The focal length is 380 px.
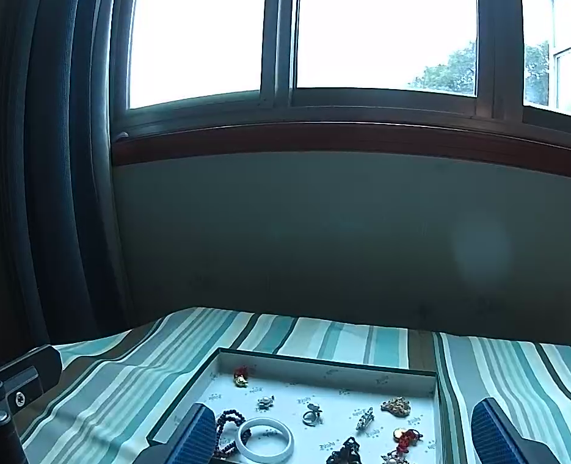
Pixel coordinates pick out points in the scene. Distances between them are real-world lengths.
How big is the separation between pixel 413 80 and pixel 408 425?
2.848 feet

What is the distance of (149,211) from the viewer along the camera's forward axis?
1.05 meters

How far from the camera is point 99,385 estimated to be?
51.2cm

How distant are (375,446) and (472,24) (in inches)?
41.29

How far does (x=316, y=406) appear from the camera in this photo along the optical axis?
43.6 centimetres

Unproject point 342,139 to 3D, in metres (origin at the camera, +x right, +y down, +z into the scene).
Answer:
(0.126, -0.220, 0.858)

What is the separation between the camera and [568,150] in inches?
27.64

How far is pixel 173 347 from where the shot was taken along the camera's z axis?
65.5cm

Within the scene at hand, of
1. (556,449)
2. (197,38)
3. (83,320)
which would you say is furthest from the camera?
(197,38)

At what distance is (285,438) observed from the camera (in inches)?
15.84

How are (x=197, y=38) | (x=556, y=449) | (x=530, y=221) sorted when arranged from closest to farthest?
1. (x=556, y=449)
2. (x=530, y=221)
3. (x=197, y=38)

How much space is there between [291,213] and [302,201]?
44 mm

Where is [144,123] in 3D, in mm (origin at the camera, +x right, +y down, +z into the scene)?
(-443, -351, 1084)

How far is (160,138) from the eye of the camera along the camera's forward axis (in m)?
0.98

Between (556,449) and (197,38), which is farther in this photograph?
(197,38)

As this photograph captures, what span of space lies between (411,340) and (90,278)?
867 mm

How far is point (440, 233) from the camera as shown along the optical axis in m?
0.84

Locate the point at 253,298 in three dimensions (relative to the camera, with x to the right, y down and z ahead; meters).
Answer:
(-0.089, 0.180, 1.022)

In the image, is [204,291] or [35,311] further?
[204,291]

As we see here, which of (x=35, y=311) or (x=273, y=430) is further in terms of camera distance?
(x=35, y=311)

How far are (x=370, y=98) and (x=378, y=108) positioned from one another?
0.249ft

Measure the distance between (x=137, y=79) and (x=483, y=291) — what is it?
121.6 centimetres

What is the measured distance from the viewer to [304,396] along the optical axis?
1.574 feet
